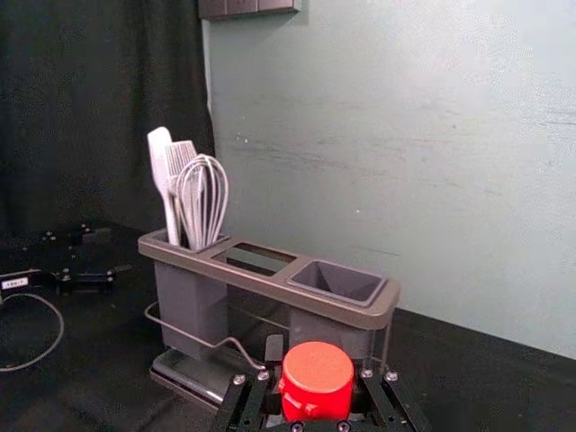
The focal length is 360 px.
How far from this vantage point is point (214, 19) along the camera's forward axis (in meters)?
0.87

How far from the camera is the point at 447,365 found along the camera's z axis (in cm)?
41.5

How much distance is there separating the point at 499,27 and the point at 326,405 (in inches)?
28.98

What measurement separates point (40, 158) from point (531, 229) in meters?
1.02

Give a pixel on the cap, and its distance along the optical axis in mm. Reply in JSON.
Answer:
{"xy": [317, 376], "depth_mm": 123}

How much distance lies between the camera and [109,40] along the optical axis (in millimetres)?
789

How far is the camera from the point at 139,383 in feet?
1.22

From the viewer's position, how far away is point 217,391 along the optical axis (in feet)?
1.14

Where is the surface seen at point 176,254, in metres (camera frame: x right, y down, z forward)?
(-0.096, 0.033, 0.308)

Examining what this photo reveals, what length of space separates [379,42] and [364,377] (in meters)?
0.74

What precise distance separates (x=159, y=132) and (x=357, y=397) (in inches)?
11.96

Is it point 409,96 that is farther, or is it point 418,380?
point 409,96

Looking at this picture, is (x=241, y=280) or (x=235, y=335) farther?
(x=235, y=335)

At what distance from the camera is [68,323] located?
46.9 cm

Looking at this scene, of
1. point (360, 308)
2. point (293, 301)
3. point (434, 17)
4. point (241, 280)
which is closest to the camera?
point (360, 308)

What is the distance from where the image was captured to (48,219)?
2.617 feet

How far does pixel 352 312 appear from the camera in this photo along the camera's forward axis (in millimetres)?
233

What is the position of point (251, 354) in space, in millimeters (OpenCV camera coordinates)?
(-43, 164, 422)
